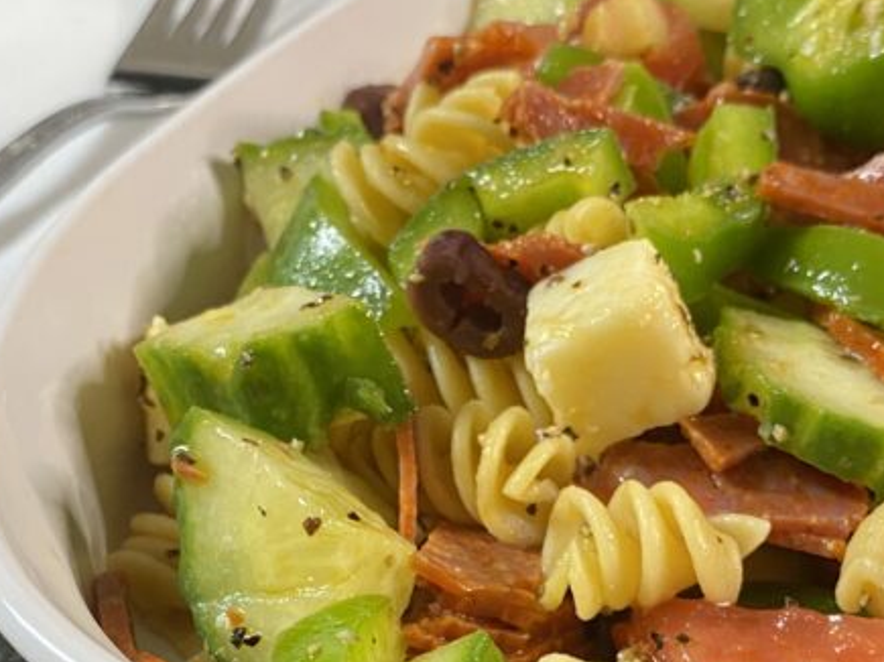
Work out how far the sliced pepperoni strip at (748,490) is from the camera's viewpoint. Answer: Roughly 12.7in.
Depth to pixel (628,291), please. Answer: Roughly 12.2in.
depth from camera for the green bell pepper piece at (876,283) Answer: Roughly 13.0in.
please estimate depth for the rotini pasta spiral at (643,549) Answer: Roughly 12.2in.
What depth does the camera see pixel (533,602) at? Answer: Roughly 12.6in.
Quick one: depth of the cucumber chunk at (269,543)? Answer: Roughly 12.1in.
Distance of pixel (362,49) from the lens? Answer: Roughly 16.2in.
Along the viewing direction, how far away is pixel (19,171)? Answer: Roughly 16.2in.
